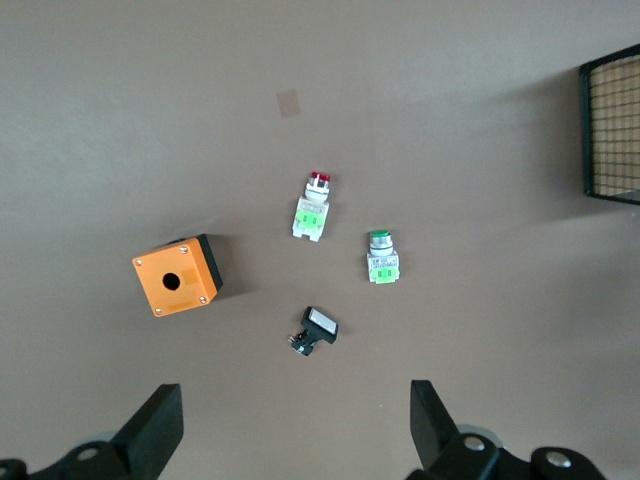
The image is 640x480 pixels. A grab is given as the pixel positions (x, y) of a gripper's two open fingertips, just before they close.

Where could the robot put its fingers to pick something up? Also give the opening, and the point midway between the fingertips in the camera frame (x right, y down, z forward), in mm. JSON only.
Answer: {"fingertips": [[294, 312], [337, 342]], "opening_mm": 73, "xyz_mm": [-10, 112, 525]}

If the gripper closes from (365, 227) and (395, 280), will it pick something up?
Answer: Yes

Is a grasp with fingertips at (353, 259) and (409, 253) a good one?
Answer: Yes

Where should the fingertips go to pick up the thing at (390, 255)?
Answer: [[358, 257], [403, 251]]

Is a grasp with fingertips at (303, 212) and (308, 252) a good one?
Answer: No

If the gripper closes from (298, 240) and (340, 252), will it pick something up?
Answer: No

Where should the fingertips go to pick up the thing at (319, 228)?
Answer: [[291, 199], [335, 211]]

